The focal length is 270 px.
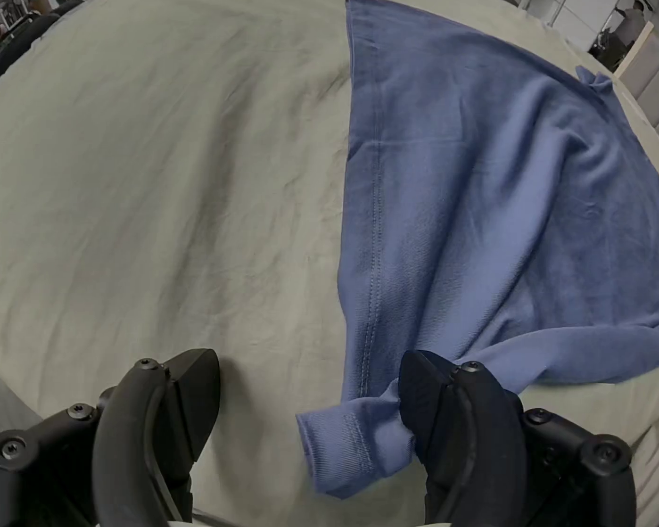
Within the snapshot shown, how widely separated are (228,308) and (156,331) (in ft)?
0.123

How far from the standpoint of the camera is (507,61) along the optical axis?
8.54 inches

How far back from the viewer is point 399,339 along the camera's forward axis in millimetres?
142

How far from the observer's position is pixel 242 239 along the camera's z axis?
0.124 meters

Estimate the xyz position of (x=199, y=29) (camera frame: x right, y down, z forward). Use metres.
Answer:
(-0.137, -0.248, 0.188)

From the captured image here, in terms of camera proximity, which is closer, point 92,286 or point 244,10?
point 92,286

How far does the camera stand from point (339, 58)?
0.178 meters

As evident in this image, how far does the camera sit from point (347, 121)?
154mm

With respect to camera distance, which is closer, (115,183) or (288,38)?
(115,183)

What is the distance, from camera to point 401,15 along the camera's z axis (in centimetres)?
23.3

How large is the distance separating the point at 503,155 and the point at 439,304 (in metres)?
0.124

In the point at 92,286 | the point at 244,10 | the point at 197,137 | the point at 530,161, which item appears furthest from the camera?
the point at 244,10

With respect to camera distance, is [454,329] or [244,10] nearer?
[454,329]

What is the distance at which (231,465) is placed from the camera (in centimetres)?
10.2

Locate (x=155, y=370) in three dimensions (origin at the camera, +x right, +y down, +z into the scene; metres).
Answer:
(-0.061, 0.040, 0.078)

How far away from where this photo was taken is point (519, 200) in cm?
17.7

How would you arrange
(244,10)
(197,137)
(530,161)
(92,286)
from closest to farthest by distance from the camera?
(92,286) < (197,137) < (530,161) < (244,10)

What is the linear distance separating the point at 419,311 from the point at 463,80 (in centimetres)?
20.7

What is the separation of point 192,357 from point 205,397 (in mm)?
20

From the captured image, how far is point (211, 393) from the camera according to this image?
109 millimetres

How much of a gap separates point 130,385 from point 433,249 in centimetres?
16.4

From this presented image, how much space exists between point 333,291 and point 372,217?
0.142 ft

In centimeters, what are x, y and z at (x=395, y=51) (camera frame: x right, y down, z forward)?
(6.7, -19.6, 19.4)
